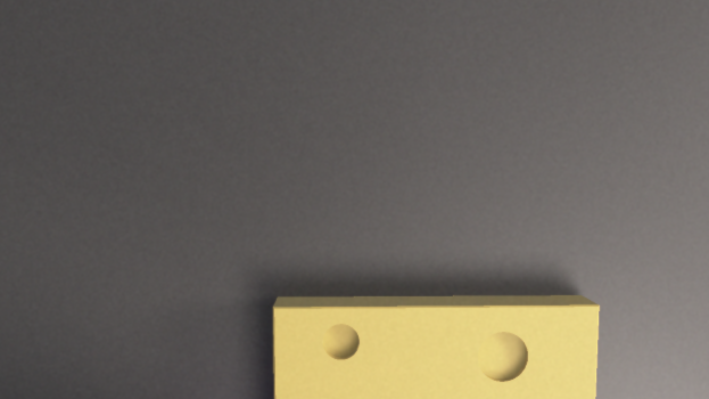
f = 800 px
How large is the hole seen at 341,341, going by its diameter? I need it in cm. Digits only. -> 1.2
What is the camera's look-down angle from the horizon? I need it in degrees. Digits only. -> 87
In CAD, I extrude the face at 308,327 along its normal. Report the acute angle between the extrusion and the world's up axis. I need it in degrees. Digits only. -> 0
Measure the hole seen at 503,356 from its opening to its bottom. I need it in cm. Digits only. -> 0.3
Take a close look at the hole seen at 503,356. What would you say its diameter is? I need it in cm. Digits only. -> 1.7
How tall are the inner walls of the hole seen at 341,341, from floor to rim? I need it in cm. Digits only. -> 0.4
